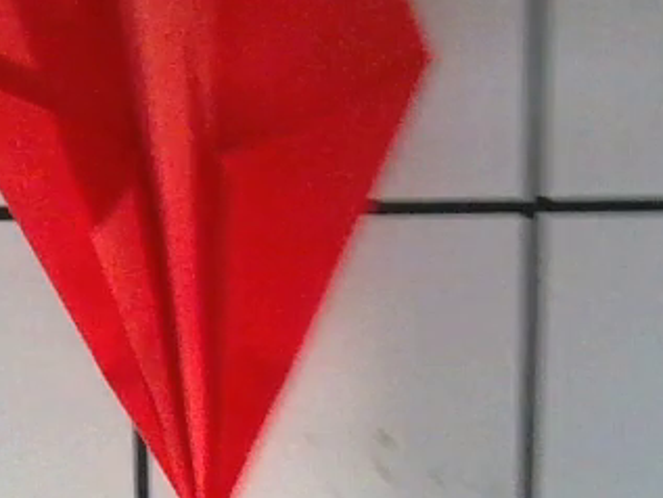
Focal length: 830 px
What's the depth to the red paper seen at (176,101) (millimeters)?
193
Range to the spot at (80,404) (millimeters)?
207
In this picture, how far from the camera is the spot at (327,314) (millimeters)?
213
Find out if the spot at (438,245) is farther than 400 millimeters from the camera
No.
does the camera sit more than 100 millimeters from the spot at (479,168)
Yes.
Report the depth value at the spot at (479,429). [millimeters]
217
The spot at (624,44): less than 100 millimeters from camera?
No.
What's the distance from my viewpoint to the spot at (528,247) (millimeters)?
217
